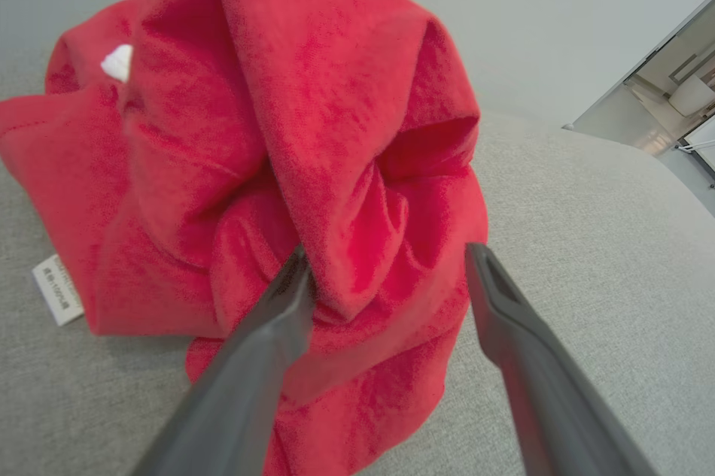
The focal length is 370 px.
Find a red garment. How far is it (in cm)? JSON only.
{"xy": [280, 134], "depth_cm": 8.2}
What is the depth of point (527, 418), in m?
0.07
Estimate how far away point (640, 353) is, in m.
0.28
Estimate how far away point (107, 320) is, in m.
0.10
